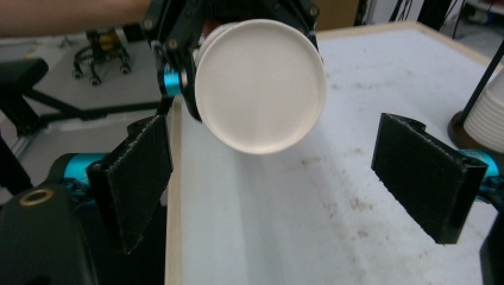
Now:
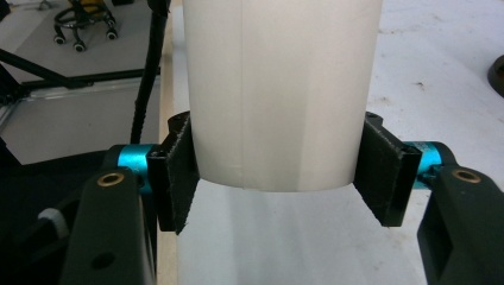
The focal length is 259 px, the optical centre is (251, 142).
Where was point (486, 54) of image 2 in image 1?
[449, 108]
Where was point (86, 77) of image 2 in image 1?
[99, 110]
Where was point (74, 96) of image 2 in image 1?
[87, 128]
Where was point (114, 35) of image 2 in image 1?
[127, 69]
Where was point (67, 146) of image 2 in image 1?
hidden
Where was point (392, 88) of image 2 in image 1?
[366, 140]
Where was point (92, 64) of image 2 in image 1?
[105, 97]
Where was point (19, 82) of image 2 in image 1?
[38, 115]
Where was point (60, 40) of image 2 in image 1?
[77, 75]
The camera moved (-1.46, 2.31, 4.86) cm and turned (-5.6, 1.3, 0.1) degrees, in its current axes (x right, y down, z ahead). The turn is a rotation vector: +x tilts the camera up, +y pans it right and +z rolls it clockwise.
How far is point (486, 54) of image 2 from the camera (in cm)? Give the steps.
Same point in image 1: (449, 108)
Lens distortion: small
Corrected for the turn = (449, 108) rotated by (5.6, -1.3, -0.1) degrees = (443, 82)
Shift in x = 443 - 486 = -43 px
Pixels from centre = 443 - 251 = 192 px
Depth = (focal length * move right - pixels from centre * move ahead) / shift = (259 * (-1.46) - 192 * 4.86) / (-43) = (-378.14 - 933.12) / (-43) = -1311.26 / (-43) = 30.5 cm
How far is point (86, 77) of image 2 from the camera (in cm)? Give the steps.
Same point in image 1: (99, 110)
Lens distortion: small
Corrected for the turn = (99, 110) rotated by (5.6, -1.3, -0.1) degrees = (88, 84)
Shift in y = 84 - 77 = 7 px, too small to triangulate
Depth by eye: about 140.4 cm
